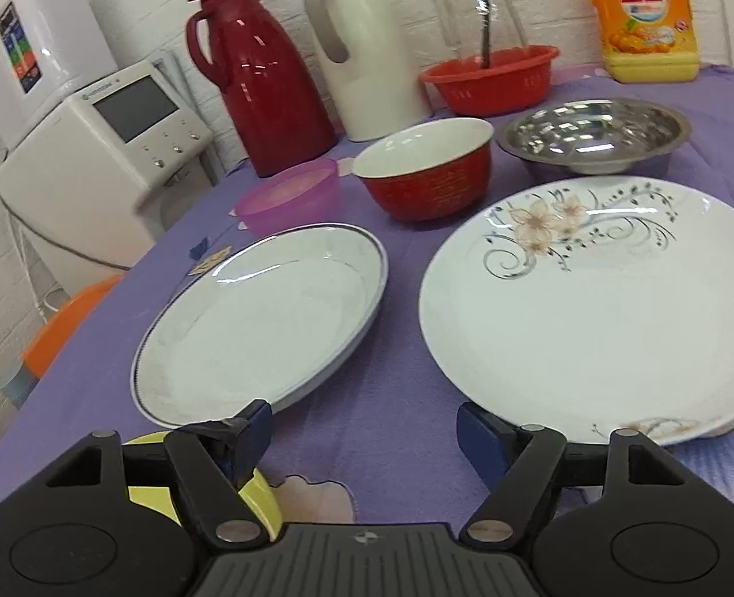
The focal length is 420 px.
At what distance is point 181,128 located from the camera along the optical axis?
67.5 centimetres

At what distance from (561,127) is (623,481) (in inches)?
11.97

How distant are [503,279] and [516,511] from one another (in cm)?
17.3

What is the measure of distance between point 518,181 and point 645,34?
35.0 cm

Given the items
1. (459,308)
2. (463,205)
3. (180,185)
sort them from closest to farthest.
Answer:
(459,308) < (463,205) < (180,185)

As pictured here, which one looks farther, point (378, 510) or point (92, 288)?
point (92, 288)

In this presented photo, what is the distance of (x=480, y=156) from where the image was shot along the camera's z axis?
0.877ft

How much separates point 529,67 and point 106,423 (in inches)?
21.15

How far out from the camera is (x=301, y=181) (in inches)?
16.06

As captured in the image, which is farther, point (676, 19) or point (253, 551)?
point (676, 19)

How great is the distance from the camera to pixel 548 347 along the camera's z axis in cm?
18.3

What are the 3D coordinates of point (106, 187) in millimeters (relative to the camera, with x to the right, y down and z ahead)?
(-431, -184, 599)

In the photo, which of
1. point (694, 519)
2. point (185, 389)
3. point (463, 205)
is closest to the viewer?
point (694, 519)

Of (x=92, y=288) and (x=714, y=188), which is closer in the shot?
(x=714, y=188)

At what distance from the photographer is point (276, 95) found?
21.24 inches

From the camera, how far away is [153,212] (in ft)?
2.19

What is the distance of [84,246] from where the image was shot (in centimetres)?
70.6

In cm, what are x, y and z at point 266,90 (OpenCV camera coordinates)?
(-13.9, -28.7, 53.4)

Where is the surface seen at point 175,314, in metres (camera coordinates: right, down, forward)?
(-0.140, 0.012, 0.293)

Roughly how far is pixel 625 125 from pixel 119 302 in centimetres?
51.5

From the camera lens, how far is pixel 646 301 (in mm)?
175

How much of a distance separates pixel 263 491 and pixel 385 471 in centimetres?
5.1

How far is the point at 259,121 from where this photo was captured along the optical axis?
0.56m
